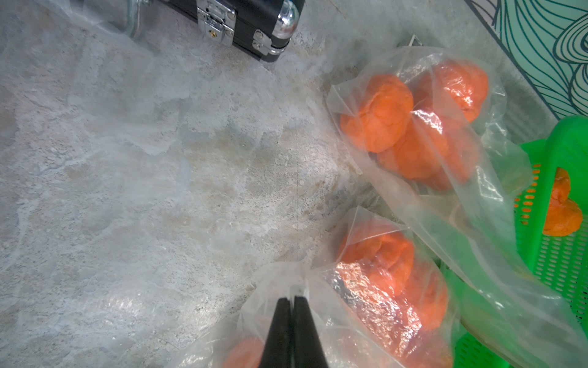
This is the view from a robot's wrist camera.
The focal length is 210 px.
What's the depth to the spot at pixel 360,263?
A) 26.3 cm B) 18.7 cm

B)

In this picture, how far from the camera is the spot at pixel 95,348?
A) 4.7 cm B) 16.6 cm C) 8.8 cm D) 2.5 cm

B)

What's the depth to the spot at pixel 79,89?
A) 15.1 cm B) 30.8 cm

A)

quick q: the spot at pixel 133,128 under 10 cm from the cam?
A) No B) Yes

A)

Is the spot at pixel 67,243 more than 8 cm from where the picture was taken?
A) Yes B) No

A)

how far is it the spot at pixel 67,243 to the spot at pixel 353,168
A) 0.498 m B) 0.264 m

B)

